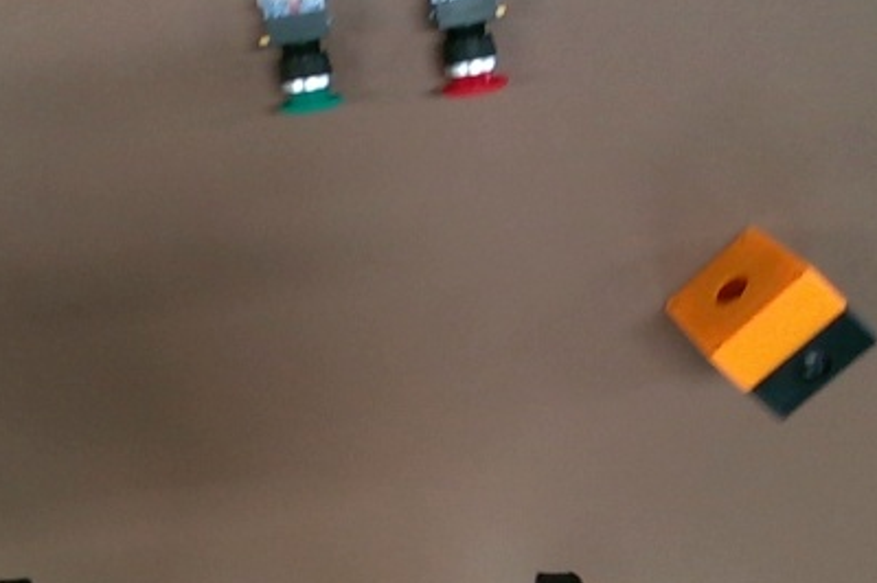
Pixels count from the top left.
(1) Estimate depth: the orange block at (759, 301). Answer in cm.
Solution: I'd estimate 46.9 cm.
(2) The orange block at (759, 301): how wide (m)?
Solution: Close to 0.073 m.
